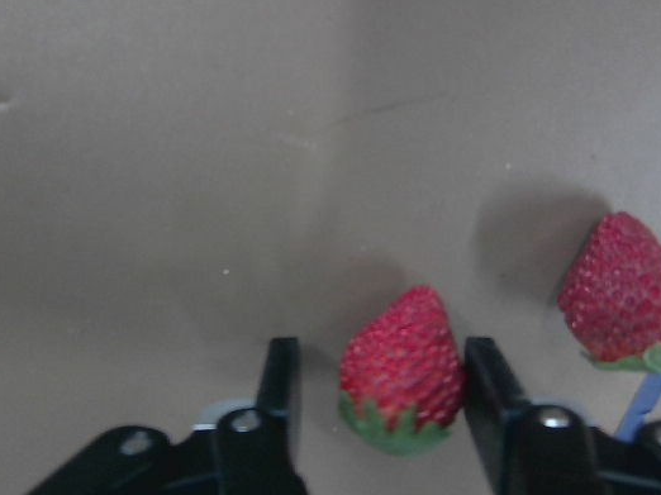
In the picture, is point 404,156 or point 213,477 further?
point 404,156

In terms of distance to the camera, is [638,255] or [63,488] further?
[638,255]

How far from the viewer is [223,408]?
0.156 m

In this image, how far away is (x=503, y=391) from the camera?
0.415ft

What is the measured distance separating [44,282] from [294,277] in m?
0.056

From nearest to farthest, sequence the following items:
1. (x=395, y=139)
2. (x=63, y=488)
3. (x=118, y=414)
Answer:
1. (x=63, y=488)
2. (x=395, y=139)
3. (x=118, y=414)

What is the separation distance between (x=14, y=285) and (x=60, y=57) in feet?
0.173

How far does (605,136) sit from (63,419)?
0.499 ft

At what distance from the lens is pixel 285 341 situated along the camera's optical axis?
0.152 m

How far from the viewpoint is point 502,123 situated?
0.135m

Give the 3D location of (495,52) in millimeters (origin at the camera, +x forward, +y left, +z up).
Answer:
(126, -36, 42)

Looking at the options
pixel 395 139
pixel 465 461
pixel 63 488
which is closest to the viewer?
pixel 63 488

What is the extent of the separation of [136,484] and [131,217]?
0.184 ft

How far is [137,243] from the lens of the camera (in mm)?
133

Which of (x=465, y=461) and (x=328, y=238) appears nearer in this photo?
(x=328, y=238)

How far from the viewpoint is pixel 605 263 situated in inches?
5.59

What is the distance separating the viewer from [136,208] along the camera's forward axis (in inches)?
5.09

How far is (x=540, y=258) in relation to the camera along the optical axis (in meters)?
0.155

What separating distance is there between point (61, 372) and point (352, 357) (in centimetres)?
7.1

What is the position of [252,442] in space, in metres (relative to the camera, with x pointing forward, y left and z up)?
(0.107, 0.014, -0.035)

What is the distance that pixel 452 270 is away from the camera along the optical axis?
0.152 m

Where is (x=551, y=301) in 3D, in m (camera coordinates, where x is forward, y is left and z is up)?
(0.163, -0.061, -0.015)

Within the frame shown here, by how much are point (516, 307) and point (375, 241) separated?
0.047m
